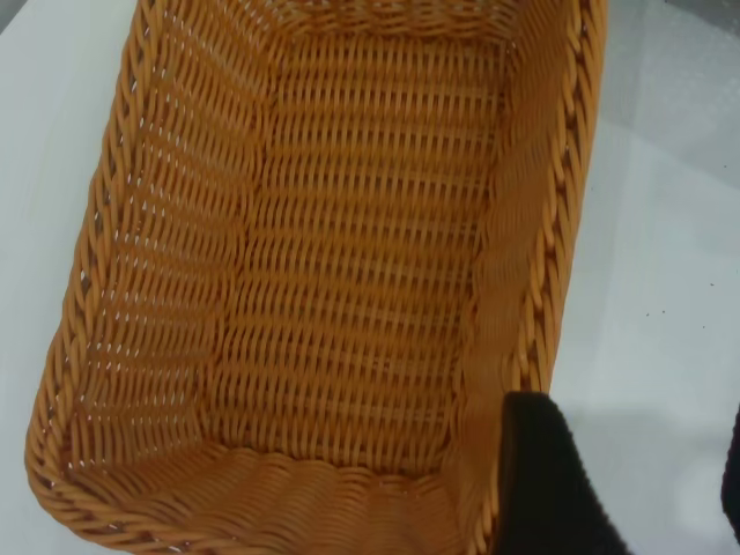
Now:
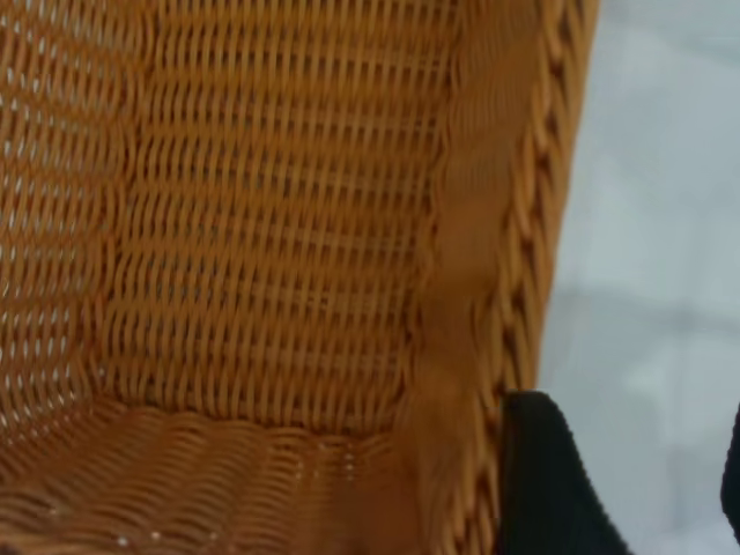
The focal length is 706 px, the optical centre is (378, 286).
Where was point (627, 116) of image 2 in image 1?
[638, 220]
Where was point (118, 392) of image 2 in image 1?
[221, 436]
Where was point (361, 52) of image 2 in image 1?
[419, 174]
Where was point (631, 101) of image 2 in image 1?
[642, 208]
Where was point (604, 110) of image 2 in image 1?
[619, 216]
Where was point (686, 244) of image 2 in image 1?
[694, 327]
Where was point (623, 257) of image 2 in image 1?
[640, 337]
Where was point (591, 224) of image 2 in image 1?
[611, 309]
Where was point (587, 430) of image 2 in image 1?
[613, 487]
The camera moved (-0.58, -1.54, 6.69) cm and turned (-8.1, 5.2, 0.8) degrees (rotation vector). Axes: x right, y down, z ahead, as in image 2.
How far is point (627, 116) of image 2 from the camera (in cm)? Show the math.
Same point in image 1: (638, 220)
Lens distortion: small
Without the rotation = (638, 220) rotated by (8.1, -5.2, -0.8) degrees = (571, 117)
Disparity in x = 571 − 627 = -56 px
Pixels from centre = 571 − 378 = 193 px
Depth = (focal length × move right − pixels from centre × move ahead) / disparity = (706 × (-0.58) − 193 × 6.69) / (-56) = (-409.48 − 1291.17) / (-56) = -1700.65 / (-56) = 30.4 cm
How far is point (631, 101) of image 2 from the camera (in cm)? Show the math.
Same point in image 1: (642, 208)
Lens distortion: small
Without the rotation = (642, 208) rotated by (8.1, -5.2, -0.8) degrees = (575, 105)
Disparity in x = 575 − 631 = -56 px
Pixels from centre = 575 − 378 = 197 px
Depth = (focal length × move right − pixels from centre × move ahead) / disparity = (706 × (-0.58) − 197 × 6.69) / (-56) = (-409.48 − 1317.93) / (-56) = -1727.41 / (-56) = 30.8 cm
